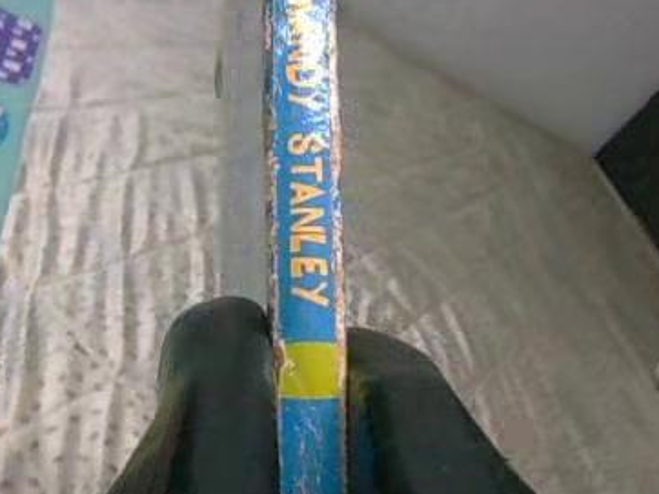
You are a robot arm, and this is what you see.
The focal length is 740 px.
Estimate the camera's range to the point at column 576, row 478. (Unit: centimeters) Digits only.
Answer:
80
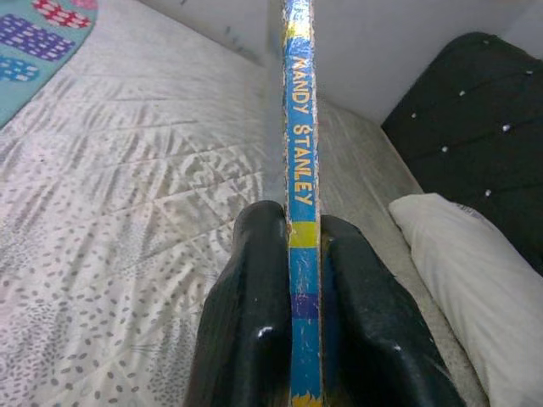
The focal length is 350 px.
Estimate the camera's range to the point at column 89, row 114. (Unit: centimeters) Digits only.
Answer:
67
